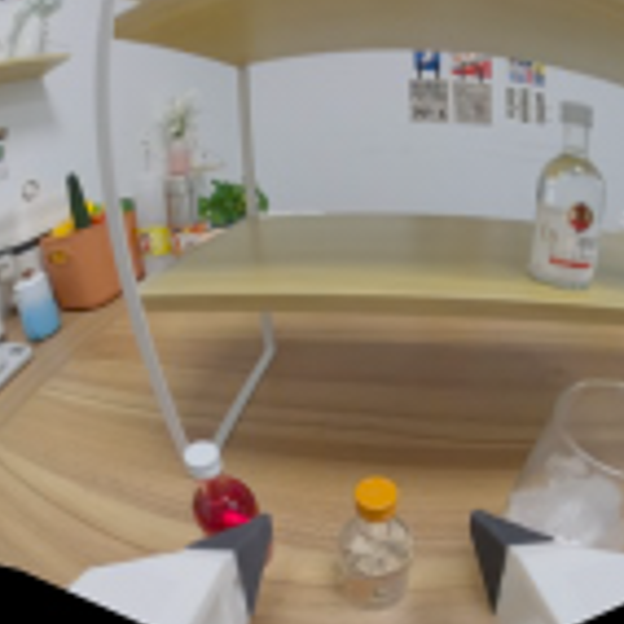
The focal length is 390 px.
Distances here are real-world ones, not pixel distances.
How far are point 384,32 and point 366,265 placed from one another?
183mm

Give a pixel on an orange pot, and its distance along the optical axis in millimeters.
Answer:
(85, 261), 591 millimeters

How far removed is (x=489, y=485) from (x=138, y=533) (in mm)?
263

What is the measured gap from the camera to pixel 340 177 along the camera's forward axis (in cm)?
189.8

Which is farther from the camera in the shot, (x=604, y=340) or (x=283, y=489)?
(x=604, y=340)

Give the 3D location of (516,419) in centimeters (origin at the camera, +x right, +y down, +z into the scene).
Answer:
(18.1, 9.6, 29.9)

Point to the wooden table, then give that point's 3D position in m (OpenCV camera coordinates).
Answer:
(90, 481), at (-0.201, 0.142, 0.271)

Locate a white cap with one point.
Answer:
(199, 459)

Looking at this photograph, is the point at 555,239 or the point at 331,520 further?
the point at 331,520

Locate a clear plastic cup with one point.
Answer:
(595, 463)

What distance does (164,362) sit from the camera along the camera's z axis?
0.446 metres

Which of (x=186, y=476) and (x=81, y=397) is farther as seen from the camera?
(x=81, y=397)

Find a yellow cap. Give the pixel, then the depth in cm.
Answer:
[375, 498], 14.0 cm

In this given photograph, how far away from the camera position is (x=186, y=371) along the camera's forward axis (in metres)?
0.425

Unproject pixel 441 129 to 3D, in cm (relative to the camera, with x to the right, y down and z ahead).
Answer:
(61.1, -91.9, 167.4)

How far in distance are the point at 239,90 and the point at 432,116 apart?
1667 millimetres

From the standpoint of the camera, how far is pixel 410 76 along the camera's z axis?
62.79 inches

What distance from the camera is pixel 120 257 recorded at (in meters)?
0.195

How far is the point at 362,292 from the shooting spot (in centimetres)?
17.8

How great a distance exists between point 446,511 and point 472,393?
0.477 feet

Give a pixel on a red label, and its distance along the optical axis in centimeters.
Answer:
[586,217], 14.6 centimeters

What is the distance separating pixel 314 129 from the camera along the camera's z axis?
1820 millimetres

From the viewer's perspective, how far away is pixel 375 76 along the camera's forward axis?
5.361 feet
